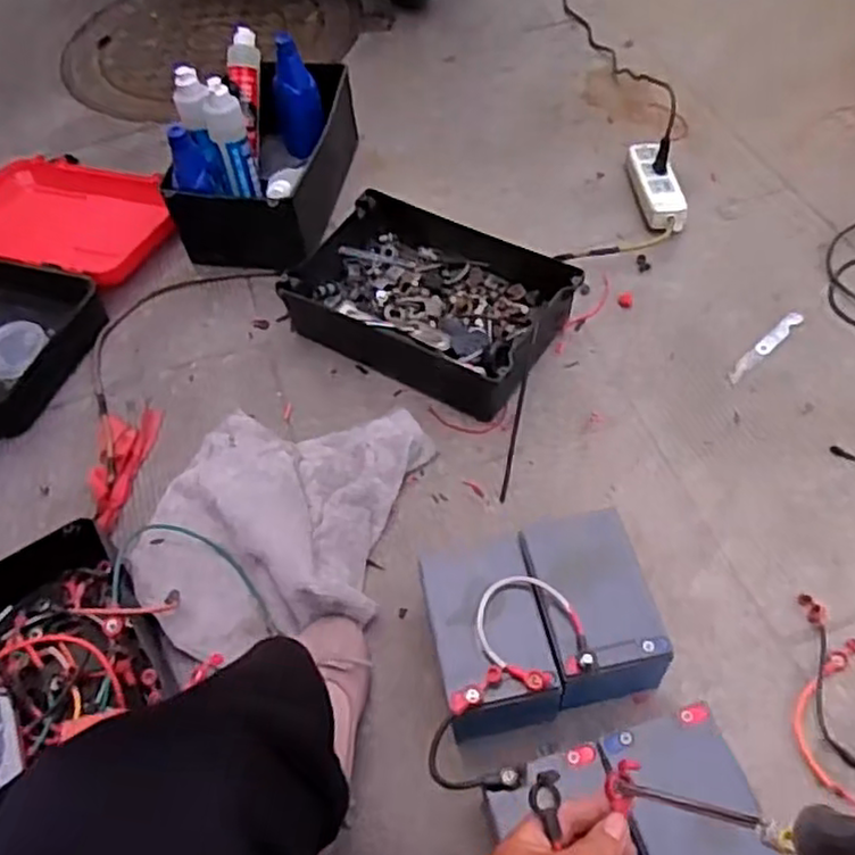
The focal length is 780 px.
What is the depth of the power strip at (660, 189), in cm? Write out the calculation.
Endpoints: (643, 143), (675, 233)
Actual size ≈ 14.0 cm
Size in the image = √((675 − 643)² + (233 − 143)²) = 96 px
Distance from the camera = focal length × actual size ÷ size in the image = 780 × 14.0 ÷ 96 = 113.8 cm
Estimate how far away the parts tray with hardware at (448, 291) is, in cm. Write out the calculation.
Endpoints: (320, 245), (545, 352)
Actual size ≈ 32.8 cm
Size in the image = √((545 − 320)² + (352 − 245)²) = 249 px
Distance from the camera = focal length × actual size ÷ size in the image = 780 × 32.8 ÷ 249 = 102.7 cm
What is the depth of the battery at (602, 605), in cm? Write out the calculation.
Endpoints: (575, 515), (623, 697)
Actual size ≈ 17.8 cm
Size in the image = √((623 − 575)² + (697 − 515)²) = 188 px
Distance from the camera = focal length × actual size ÷ size in the image = 780 × 17.8 ÷ 188 = 73.9 cm
